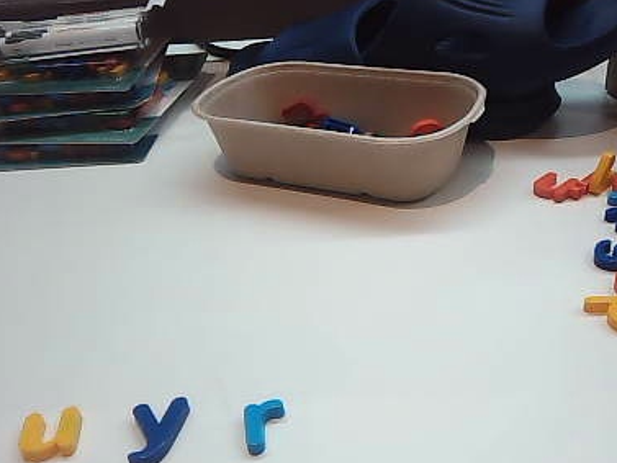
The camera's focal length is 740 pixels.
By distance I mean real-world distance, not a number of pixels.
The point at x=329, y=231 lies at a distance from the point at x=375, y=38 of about 18 cm.
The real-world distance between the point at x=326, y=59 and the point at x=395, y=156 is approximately 16 cm.
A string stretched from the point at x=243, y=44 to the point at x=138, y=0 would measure 11 cm.
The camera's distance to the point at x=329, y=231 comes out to 44 cm.
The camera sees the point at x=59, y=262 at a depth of 44 cm.
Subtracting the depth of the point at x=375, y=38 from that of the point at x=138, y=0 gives 10 cm.
